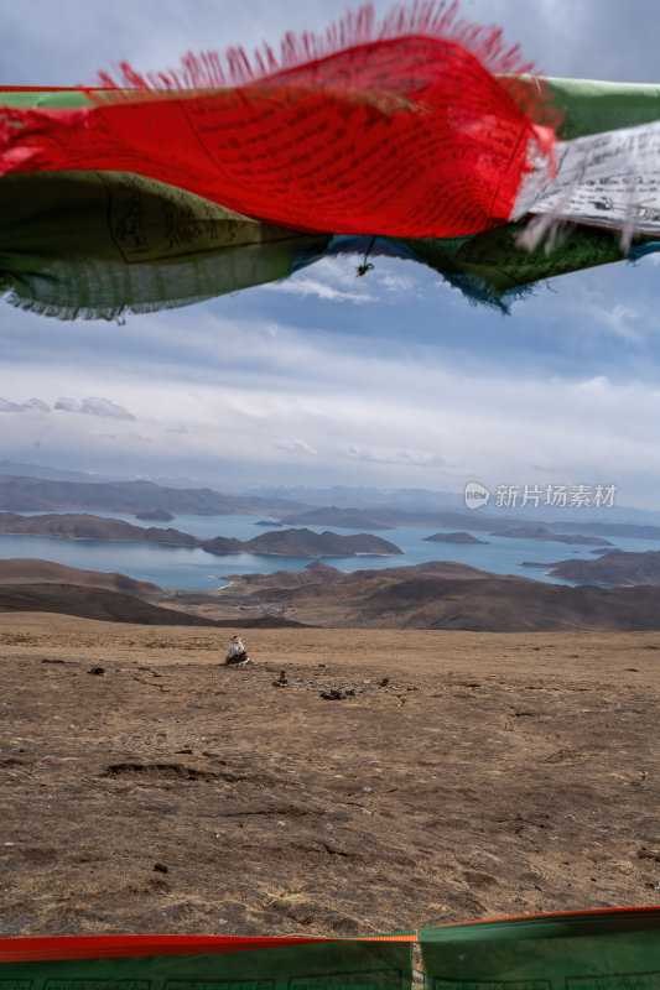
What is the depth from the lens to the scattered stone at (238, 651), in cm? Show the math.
Opposite edges: (236, 636), (236, 666)
Physical span parallel to the image plane ≈ 29.5 cm
Apparent span = 666 - 636 = 30 px
Focal length ≈ 780 px
Distance = focal length × physical span / apparent span = 780 × 29.5 / 30 = 767.0 cm
